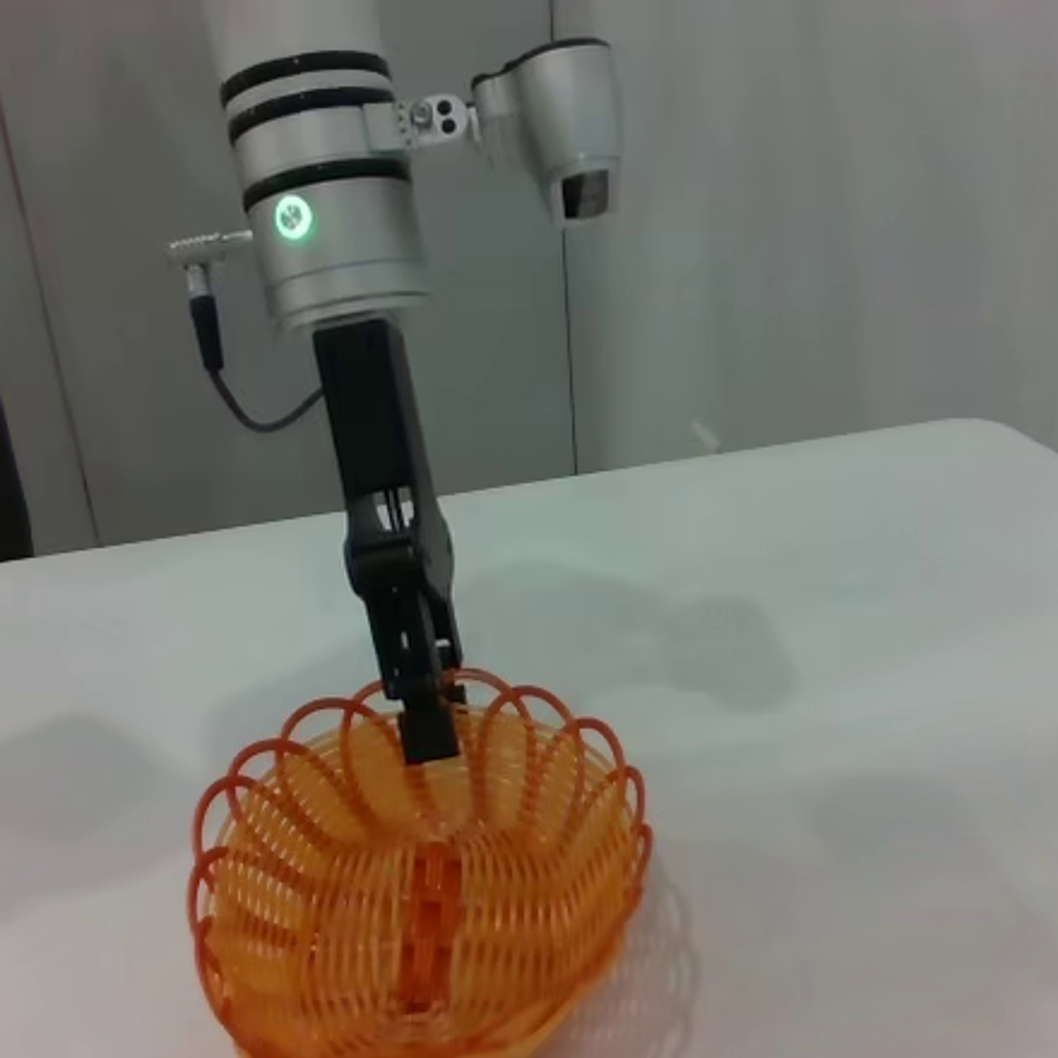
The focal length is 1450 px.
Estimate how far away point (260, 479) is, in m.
2.08
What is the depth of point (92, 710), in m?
0.61
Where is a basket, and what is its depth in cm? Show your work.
Position in the image: (400, 924)
Edges: (193, 931), (648, 855)
Size in pixels = sqrt((648 - 193)^2 + (931 - 855)^2) = 461 px
Physical size ≈ 14.3 cm
Distance = focal length * physical size / size in pixels = 1450 * 14.3 / 461 = 45.0 cm
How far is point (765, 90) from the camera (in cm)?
118.8
